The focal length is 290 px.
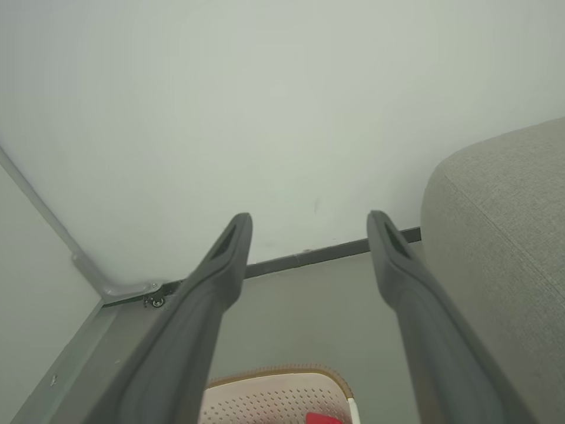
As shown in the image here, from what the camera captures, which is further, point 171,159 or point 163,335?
point 171,159

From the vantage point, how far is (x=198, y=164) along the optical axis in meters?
0.790

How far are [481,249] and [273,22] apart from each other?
1.870 ft

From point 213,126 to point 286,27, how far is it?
0.270m

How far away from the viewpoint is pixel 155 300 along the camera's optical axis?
982mm

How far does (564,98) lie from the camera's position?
2.008ft

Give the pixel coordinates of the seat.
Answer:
(552, 235)

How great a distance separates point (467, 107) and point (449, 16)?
0.188 meters

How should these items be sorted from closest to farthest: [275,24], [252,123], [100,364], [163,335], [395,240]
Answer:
[163,335]
[395,240]
[275,24]
[252,123]
[100,364]

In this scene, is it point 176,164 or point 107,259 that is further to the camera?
point 107,259

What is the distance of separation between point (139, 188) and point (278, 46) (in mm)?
527

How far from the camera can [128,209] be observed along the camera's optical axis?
0.885m

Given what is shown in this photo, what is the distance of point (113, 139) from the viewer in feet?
2.571

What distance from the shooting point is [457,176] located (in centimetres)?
44.1

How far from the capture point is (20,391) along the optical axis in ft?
2.255

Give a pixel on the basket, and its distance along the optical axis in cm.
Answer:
(275, 391), 50.5 cm

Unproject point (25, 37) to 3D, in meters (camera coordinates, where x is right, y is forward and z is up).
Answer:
(-0.583, 0.685, 0.395)

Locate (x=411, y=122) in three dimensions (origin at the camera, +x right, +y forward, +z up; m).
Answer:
(0.299, 0.680, 0.208)

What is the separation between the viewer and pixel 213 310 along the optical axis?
0.081 meters
